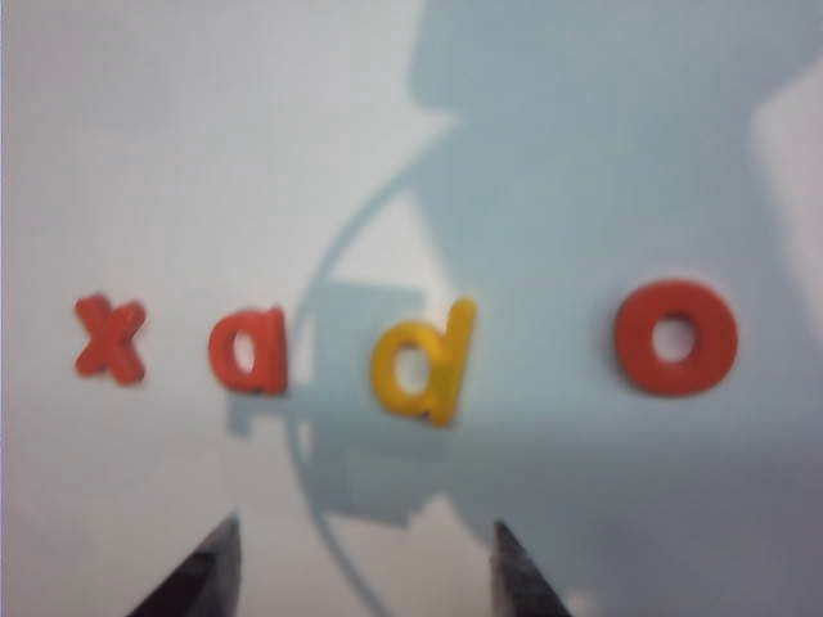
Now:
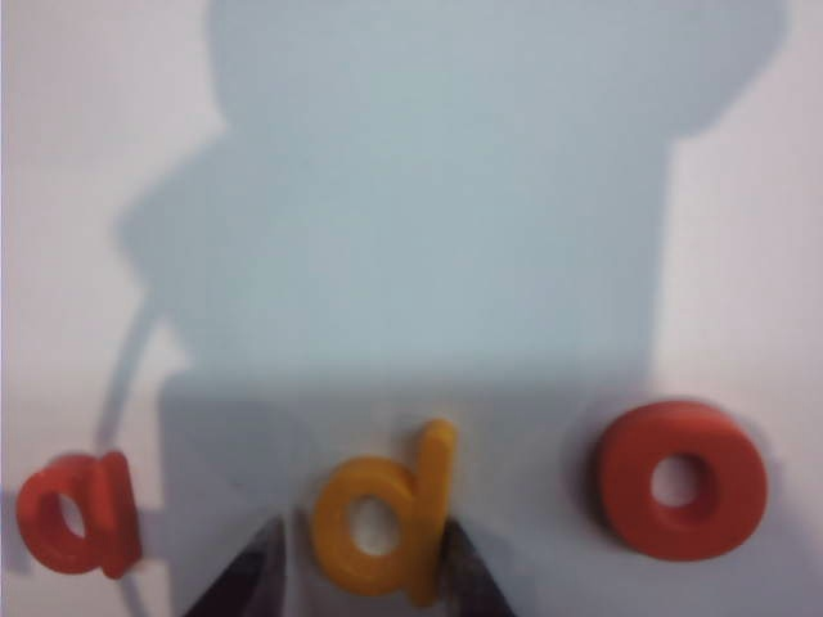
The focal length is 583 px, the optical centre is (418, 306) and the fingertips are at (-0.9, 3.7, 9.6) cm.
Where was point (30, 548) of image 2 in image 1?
[216, 368]
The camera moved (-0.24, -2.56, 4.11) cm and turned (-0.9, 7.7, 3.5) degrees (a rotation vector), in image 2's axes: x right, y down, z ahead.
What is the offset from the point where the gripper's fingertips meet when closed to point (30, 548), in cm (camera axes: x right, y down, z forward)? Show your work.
Same point in image 1: (216, 368)
Lens distortion: small
Without the rotation = (216, 368) rotated by (0.9, -7.7, -3.5) degrees = (128, 377)
Parallax in y = 377 − 548 = -171 px
Pixels from centre = 377 − 306 = 71 px
Depth = (focal length × move down − pixels from centre × move ahead) ÷ parallax = (583 × (-2.56) − 71 × 4.11) ÷ (-171) = (-1492.48 − 291.81) ÷ (-171) = -1784.29 ÷ (-171) = 10.4 cm
Right of the camera = (x − centre x) × depth ÷ focal length = (30 − 418) × 10.4 ÷ 583 = -6.9 cm
Down from the camera = (y − centre y) × depth ÷ focal length = (548 − 306) × 10.4 ÷ 583 = 4.3 cm
From the fingertips = (right, down, depth) − fingertips = (-6.9, 4.3, 10.4) − (-0.9, 3.7, 9.6) = (-6.0, 0.6, 0.8) cm
Between the fingers? no
